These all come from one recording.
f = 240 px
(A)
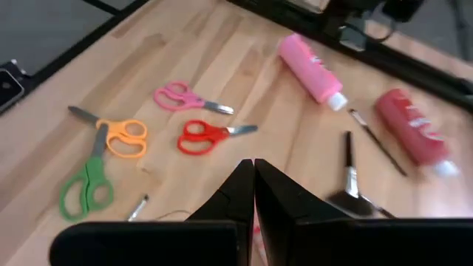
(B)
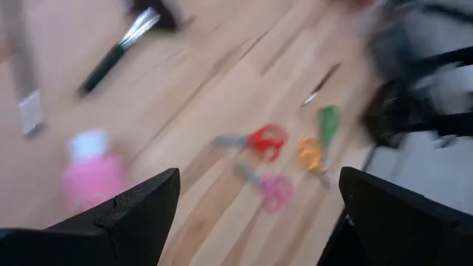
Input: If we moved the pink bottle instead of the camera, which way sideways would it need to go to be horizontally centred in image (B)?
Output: right
